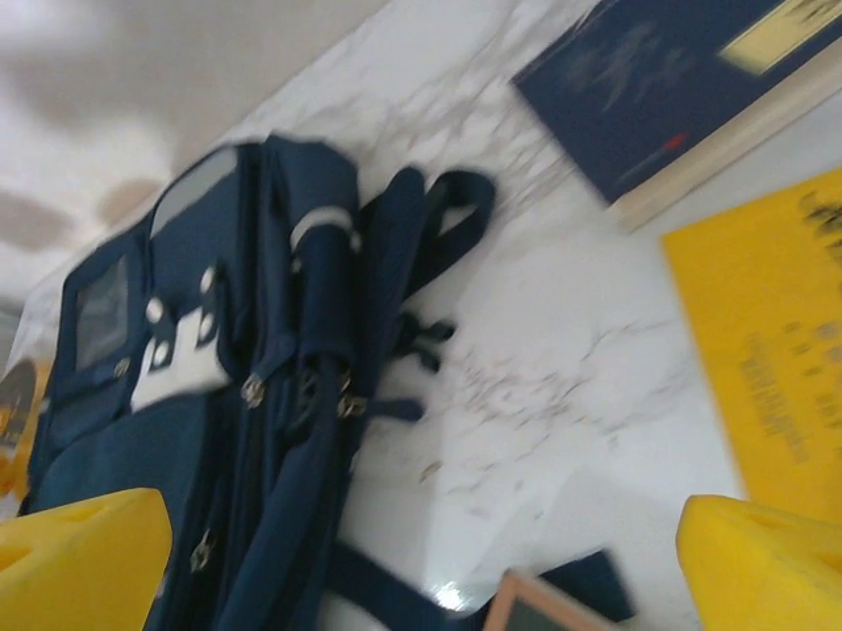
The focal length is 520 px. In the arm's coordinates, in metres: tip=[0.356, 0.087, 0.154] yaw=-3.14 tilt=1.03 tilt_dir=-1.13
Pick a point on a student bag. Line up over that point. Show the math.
Student bag: pixel (251, 396)
Going straight down, the gripper lands at: (640, 549)
Error right in the image ≈ -0.162 m
Error up in the image ≈ 0.074 m
Image right, in the arm's axes = (cos(yaw), sin(yaw)) = (cos(-3.14), sin(-3.14)) = (-1.000, -0.002)
Image up, in the arm's axes = (-sin(yaw), cos(yaw)) = (0.002, -1.000)
Move = error right × image right + error up × image up = -0.162 × (-1.000, -0.002) + 0.074 × (0.002, -1.000) = (0.162, -0.074) m
New position = tip + move = (0.356, 0.087) + (0.162, -0.074) = (0.518, 0.013) m
Length of the move = √(0.162² + (-0.074)²) = 0.178 m
Lined up before moving (within 0.02 m)? 0.178 ≥ 0.02, so no
